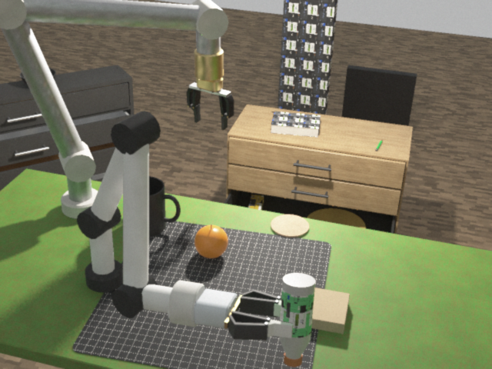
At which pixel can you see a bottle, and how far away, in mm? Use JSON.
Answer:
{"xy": [297, 314], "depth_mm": 1071}

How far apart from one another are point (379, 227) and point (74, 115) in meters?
1.251

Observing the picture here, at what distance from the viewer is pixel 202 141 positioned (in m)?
3.646

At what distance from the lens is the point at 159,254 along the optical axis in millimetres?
1435

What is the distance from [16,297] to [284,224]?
585 millimetres

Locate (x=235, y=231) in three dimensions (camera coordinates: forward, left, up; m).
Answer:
(1.517, 0.023, -0.104)

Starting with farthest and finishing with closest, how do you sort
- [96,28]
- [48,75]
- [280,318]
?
[96,28]
[48,75]
[280,318]

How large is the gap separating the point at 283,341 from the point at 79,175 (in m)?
0.638

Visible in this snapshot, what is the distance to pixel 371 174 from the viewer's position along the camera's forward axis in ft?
7.858

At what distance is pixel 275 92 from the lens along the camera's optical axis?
4.243 meters

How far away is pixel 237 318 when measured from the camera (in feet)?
3.585

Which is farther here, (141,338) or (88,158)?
(88,158)

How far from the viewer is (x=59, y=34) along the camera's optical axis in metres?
5.061

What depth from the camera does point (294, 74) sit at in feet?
9.963

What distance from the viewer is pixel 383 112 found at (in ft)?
11.998

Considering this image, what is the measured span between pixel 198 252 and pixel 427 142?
256.5 centimetres

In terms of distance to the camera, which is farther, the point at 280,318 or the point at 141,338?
the point at 141,338

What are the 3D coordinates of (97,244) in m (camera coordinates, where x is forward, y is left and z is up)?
(1.281, 0.276, -0.111)
